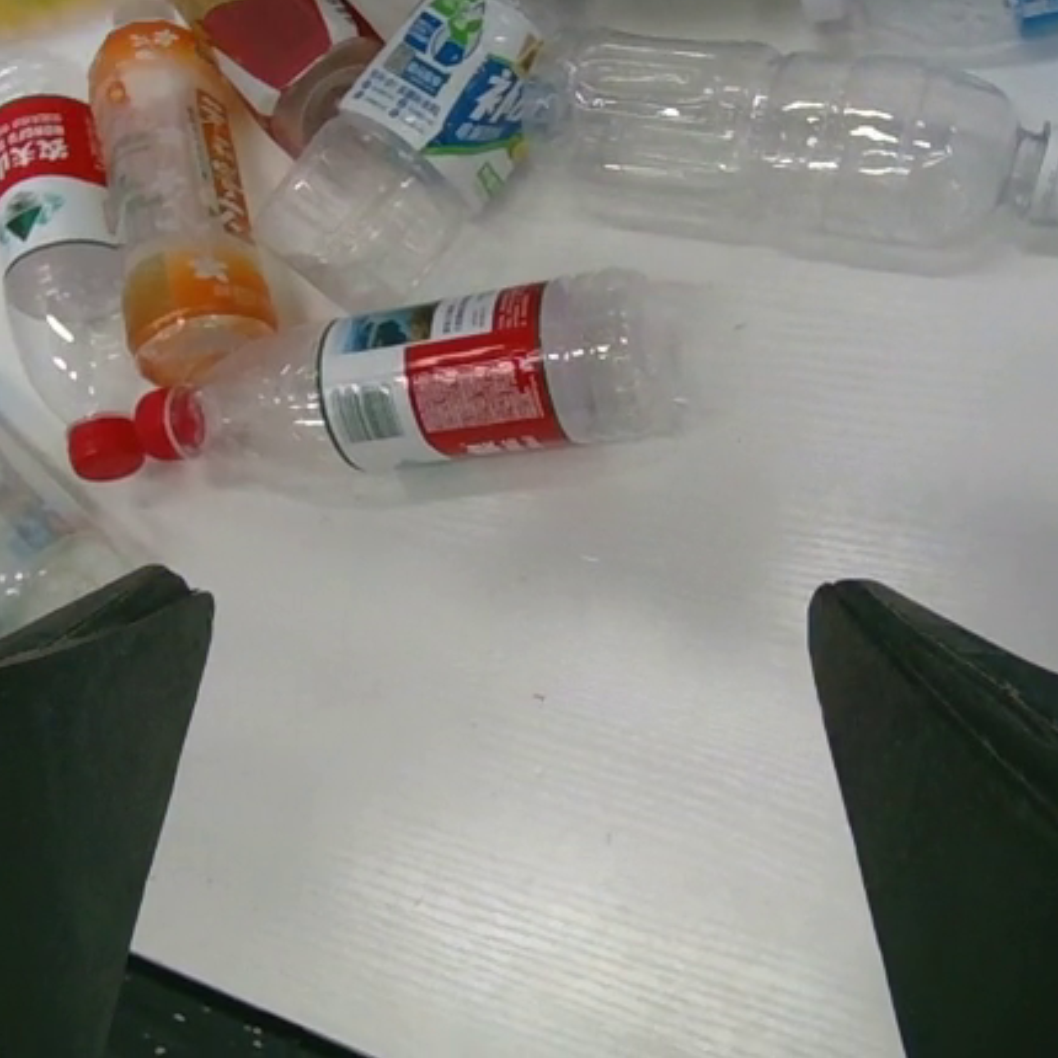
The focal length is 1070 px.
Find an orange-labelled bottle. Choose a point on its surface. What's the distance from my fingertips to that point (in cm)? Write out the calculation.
Where the fingertips would meet: pixel (503, 598), depth: about 14.9 cm
Orange-labelled bottle: pixel (200, 306), depth: about 44.2 cm
Ahead = object depth - fingertip depth = 44.2 - 14.9 = 29.3 cm
Right of the fingertips: about -13.1 cm
Down from the fingertips: about -8.5 cm
Distance = sqrt(ahead^2 + right^2 + down^2) = sqrt(29.3^2 + (-13.1)^2 + (-8.5)^2) = 33.2 cm
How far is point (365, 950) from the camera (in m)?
0.408
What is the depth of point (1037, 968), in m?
0.086
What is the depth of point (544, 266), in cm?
45.8
